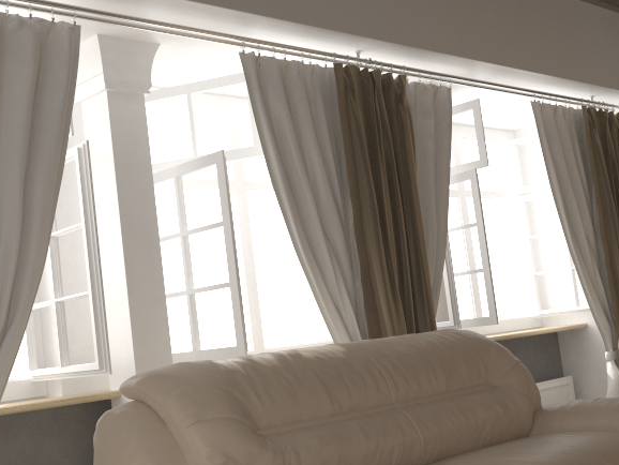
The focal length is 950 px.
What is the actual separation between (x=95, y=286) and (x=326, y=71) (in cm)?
163

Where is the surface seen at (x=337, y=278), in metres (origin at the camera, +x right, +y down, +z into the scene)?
(0.13, 0.21, 4.36)

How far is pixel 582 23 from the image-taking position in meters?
6.18

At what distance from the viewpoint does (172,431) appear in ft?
8.98

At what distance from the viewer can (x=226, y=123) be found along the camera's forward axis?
5196 millimetres

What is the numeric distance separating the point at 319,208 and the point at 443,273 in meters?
1.20

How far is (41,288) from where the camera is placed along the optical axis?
13.7ft

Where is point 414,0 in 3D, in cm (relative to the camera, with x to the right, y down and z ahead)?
(53, -117, 488)

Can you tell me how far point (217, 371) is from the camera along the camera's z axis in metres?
2.93

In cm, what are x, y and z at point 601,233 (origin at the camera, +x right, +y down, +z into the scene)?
(184, 1, 616)

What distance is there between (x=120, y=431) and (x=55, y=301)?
1201 mm

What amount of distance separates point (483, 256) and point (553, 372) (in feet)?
5.88

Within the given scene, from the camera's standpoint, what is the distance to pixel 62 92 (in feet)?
11.3

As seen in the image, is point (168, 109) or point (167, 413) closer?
point (167, 413)

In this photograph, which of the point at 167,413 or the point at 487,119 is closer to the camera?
the point at 167,413

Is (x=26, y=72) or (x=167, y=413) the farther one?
(x=26, y=72)

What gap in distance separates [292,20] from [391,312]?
138cm

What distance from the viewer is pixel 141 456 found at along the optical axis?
2.68 meters

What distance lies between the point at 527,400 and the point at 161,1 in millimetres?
2113

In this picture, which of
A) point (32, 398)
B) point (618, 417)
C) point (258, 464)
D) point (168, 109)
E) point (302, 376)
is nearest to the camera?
point (258, 464)

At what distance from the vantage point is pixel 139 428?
9.08 feet

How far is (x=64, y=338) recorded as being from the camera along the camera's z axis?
3.84m

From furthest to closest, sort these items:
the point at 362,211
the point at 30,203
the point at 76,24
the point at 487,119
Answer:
the point at 487,119 > the point at 362,211 > the point at 76,24 > the point at 30,203
